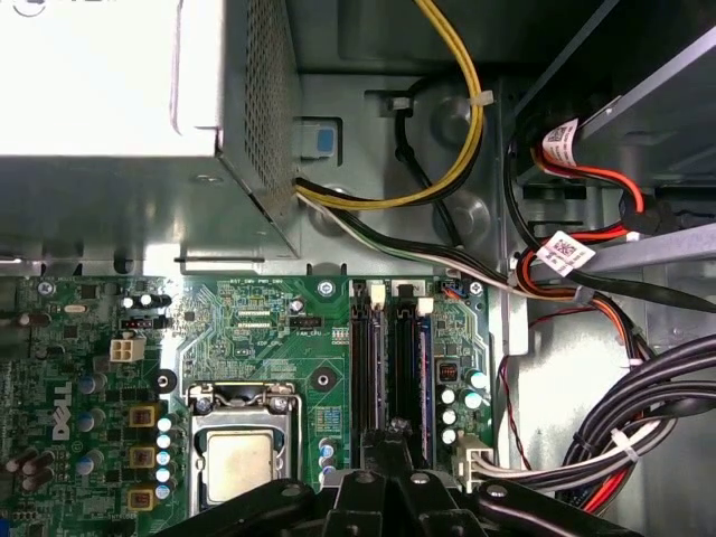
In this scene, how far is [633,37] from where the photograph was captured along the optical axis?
0.136 metres

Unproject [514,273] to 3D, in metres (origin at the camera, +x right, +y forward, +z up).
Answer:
(0.072, 0.202, 0.000)

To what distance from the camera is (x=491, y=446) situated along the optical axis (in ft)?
0.671

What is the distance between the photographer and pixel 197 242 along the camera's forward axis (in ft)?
0.555

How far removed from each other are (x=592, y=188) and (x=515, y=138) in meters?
0.057

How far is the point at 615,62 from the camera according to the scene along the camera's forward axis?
145 millimetres

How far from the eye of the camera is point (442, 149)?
234 millimetres

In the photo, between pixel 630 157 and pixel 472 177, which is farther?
pixel 472 177

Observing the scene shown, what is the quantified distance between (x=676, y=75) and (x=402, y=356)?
0.142 meters

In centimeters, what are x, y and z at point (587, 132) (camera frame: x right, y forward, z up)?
(8.5, 16.2, 5.2)

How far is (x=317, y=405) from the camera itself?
209 mm

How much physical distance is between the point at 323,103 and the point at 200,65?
16.8 centimetres

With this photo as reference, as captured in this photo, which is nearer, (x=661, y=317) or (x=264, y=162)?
(x=264, y=162)

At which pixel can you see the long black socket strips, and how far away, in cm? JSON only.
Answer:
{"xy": [364, 370], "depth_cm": 20.8}

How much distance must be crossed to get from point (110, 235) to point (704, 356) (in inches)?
8.17

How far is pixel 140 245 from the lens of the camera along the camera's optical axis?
0.174m

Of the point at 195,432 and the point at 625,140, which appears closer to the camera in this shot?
the point at 625,140

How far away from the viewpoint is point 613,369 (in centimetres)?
23.4
